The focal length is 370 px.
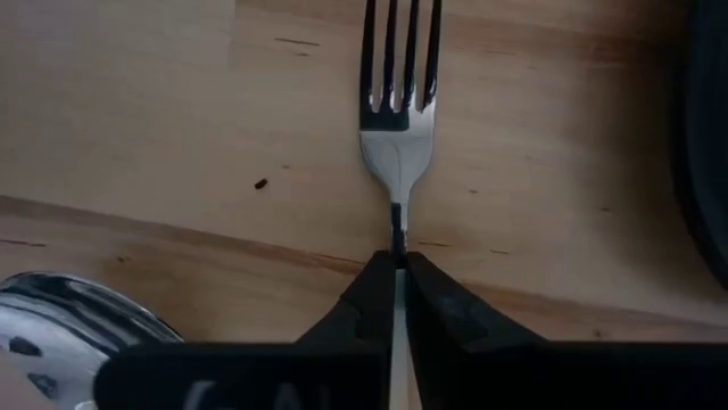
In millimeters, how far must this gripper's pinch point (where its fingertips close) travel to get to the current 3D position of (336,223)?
27

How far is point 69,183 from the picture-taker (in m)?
0.094

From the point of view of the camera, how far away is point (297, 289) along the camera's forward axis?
100mm

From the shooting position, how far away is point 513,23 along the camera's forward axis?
9.1cm

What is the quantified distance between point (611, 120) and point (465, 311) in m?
0.067

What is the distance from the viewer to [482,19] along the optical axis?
0.298 feet

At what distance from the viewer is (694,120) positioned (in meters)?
0.083

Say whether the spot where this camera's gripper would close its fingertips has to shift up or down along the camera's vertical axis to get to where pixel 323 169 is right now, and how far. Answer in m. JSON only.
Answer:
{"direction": "up", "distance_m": 0.029}

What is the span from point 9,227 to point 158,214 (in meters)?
0.039

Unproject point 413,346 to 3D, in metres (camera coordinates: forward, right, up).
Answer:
(0.089, 0.011, -0.033)

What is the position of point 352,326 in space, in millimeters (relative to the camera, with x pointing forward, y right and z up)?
(63, -3, -20)

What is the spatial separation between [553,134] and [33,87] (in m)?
0.132

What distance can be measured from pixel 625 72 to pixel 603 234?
0.042 meters

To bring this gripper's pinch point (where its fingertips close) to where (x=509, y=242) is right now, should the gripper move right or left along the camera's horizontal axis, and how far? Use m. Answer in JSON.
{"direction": "right", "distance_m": 0.028}

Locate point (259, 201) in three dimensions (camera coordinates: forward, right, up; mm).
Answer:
(96, -28, 2)

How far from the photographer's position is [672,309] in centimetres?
10.3

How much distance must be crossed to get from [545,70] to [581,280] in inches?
2.27

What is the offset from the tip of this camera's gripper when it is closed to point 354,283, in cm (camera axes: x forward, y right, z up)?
(-2.8, -1.3, 0.3)

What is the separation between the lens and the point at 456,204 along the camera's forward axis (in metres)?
0.097

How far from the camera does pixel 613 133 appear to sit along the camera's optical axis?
9.6 centimetres

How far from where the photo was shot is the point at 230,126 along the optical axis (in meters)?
0.093

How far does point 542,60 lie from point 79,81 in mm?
116
